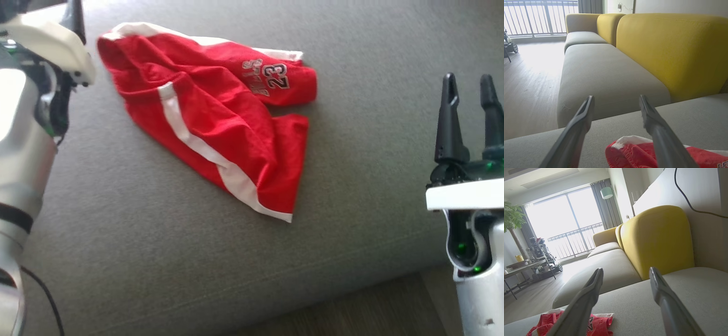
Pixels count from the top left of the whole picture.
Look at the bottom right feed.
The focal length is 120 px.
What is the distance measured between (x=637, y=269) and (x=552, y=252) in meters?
3.283

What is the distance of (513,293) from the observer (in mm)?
1979

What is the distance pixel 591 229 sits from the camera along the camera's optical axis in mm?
3297

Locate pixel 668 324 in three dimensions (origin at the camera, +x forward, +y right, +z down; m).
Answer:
(0.064, 0.031, 0.042)

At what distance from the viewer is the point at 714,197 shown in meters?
0.393

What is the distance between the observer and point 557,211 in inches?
124.22

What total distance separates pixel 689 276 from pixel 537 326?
556mm

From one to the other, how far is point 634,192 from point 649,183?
0.811ft

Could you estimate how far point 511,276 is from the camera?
7.337 feet

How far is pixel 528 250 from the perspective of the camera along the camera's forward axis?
2.495 m

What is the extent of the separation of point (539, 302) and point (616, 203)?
2517 mm

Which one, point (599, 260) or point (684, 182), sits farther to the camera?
point (599, 260)

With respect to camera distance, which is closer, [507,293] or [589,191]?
[507,293]

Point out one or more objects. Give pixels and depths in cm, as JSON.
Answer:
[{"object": "garment", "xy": [599, 324], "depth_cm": 27.1}]

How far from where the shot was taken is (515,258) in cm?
265.8

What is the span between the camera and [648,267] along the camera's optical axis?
61.0 cm

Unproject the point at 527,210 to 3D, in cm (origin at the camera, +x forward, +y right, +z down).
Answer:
(304.8, -227.3, -105.5)

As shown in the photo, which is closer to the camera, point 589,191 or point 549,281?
point 549,281
